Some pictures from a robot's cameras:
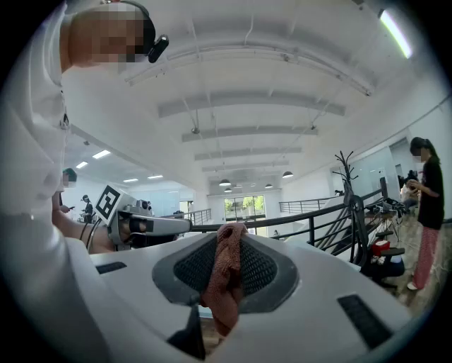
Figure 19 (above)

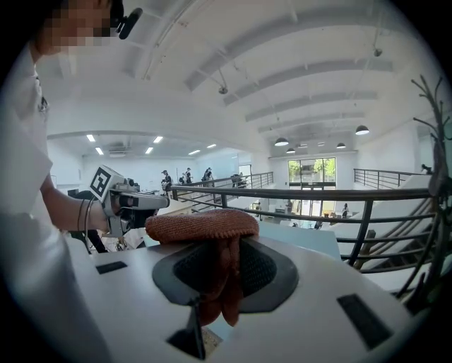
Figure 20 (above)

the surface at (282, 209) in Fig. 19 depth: 23.3 feet.
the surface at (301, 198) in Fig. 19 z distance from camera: 18.2 feet.
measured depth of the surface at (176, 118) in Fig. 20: 7.5 feet.
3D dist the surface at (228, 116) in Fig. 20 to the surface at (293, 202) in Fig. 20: 21.5 feet.
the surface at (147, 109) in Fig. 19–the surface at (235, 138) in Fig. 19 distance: 10.3 feet.
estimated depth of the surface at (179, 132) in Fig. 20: 7.8 feet.
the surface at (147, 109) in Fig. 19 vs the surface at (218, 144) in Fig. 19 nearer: The surface at (147, 109) in Fig. 19.
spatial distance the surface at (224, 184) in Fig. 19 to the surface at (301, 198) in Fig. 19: 15.3 feet.
